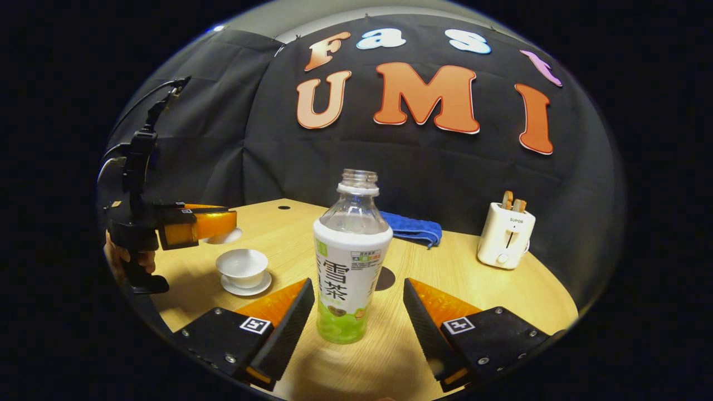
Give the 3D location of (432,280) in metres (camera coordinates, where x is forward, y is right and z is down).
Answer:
(0.292, 0.141, 0.164)

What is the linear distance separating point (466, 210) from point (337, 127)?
1.828ft

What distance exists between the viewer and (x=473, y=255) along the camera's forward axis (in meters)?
0.39

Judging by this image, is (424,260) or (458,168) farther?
(458,168)

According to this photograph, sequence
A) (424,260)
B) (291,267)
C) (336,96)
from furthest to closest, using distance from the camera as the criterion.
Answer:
1. (336,96)
2. (424,260)
3. (291,267)

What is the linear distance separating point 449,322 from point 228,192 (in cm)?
107.8

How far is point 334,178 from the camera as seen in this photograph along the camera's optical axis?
2.181ft

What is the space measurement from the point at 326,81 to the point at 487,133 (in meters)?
0.65

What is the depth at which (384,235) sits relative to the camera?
0.12m

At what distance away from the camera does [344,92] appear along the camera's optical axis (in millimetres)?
550

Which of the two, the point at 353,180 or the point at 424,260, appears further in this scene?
the point at 424,260

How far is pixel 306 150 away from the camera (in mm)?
680

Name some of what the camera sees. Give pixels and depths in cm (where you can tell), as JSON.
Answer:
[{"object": "lid", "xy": [221, 238], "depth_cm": 17.6}, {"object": "uncapped water bottle", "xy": [351, 262]}, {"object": "folded blue towel", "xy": [413, 228], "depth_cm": 49.3}, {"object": "white toaster", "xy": [506, 234], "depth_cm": 28.7}, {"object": "uncovered white teacup", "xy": [242, 266]}, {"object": "wooden table", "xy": [490, 295], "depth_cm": 22.3}]

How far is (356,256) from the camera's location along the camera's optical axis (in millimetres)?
111

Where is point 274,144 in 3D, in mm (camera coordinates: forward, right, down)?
(746, -408, -335)

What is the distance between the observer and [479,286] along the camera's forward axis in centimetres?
25.7

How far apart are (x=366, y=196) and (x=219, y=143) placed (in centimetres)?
104.2

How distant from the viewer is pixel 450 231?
1.820 feet
